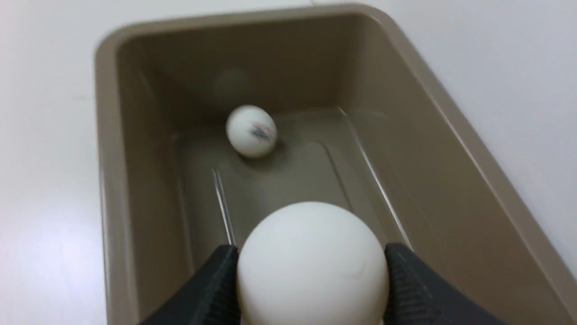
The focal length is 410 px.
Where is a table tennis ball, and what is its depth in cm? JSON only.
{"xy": [313, 278], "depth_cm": 9.1}
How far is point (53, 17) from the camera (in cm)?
45.2
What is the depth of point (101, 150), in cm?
23.5
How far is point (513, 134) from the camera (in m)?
0.248
